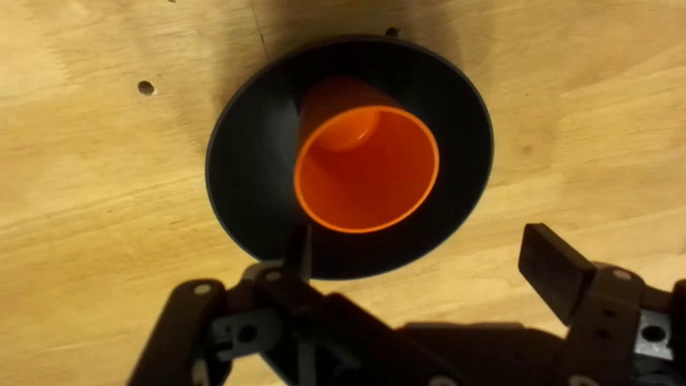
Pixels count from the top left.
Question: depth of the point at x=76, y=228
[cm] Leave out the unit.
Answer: 30.4

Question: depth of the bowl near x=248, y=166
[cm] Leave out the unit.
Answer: 26.0

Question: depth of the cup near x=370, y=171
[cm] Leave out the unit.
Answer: 25.1

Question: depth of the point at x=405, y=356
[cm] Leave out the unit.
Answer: 7.5

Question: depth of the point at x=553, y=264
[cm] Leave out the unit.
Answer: 13.7

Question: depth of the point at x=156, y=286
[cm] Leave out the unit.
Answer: 35.1

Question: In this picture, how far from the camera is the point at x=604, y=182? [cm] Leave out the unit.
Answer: 34.2

